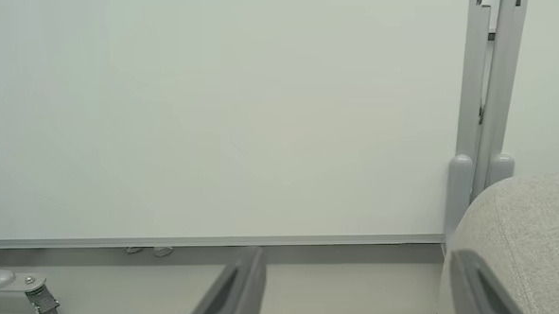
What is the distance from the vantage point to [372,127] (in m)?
0.751

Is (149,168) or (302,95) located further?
(149,168)

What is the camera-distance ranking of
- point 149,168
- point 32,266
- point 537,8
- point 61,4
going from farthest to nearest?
point 32,266 → point 149,168 → point 61,4 → point 537,8

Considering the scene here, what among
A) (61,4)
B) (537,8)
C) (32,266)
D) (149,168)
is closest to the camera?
(537,8)

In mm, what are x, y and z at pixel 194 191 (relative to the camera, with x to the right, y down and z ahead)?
(-148, 64, 849)

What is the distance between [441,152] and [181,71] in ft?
1.419

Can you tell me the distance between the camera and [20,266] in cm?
101.3

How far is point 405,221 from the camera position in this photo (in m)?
0.810

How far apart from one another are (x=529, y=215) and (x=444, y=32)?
372mm

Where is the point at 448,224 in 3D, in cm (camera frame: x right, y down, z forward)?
(29.8, 11.8, 78.1)

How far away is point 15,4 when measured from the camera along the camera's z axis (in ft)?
2.504

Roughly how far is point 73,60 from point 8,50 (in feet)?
0.334

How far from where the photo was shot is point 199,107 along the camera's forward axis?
784mm

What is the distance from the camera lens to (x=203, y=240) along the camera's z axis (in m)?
0.891

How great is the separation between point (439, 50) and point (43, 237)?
31.56 inches

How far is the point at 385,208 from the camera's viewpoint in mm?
805

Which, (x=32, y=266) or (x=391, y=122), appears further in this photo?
(x=32, y=266)

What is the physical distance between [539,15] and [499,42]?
0.203 feet

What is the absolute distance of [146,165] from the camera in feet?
2.764

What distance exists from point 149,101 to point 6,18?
0.233m

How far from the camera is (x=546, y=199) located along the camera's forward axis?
15.59 inches

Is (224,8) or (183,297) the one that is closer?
(224,8)

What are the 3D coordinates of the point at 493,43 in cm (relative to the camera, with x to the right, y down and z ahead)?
(31.4, -16.8, 67.5)
